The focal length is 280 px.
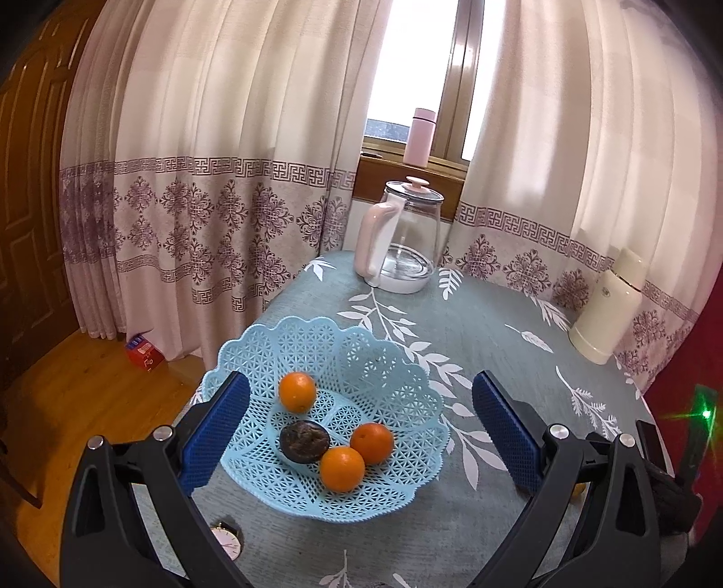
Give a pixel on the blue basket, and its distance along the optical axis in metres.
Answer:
(384,358), 0.305 metres

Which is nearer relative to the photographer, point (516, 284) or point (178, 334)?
point (516, 284)

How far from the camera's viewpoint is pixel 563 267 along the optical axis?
0.61 metres

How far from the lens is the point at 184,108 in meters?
0.60

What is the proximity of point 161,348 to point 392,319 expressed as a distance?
1.15m

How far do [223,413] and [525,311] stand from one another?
0.62 m

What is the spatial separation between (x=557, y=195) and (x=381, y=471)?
70.9 centimetres

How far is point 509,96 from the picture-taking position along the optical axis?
449mm

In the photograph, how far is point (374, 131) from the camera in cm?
76.0

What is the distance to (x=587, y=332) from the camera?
0.44m

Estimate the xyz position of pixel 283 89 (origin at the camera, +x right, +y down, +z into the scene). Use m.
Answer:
(-0.190, -0.517, 0.537)

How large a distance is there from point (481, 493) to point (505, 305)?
0.44 metres

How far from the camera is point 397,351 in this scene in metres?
0.30

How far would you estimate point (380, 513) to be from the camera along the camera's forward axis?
14.4 cm

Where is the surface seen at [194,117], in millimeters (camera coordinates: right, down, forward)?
(-505, -549, 610)

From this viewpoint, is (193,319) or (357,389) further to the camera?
(193,319)

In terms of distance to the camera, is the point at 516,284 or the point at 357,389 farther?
the point at 516,284

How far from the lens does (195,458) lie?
6.3 cm
